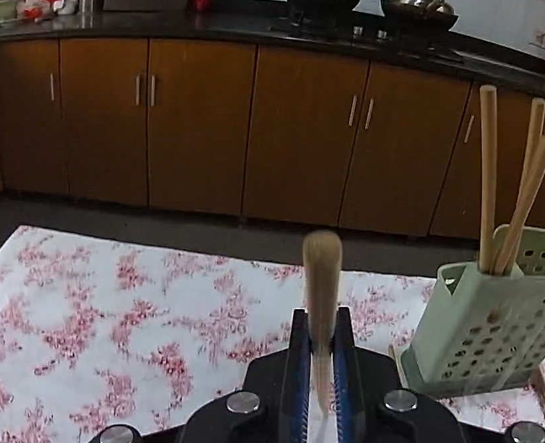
The depth of the counter at <49, 29> is 1.29 m.
The segment joining the counter at <49, 29> and point <443, 436> has a length of 1.71 m.
The camera sees point <257, 104> at a depth of 1.37 m.
From the viewpoint of this photo, point <128, 5> is 1.63 m away.
The actual distance between point <484, 274> and point <128, 5> is close to 1.91 m.
The 3D distance between point <286, 44> and point <257, 104> comes to 0.23 m.
The distance between the lens and point <443, 436> is 0.06 m.
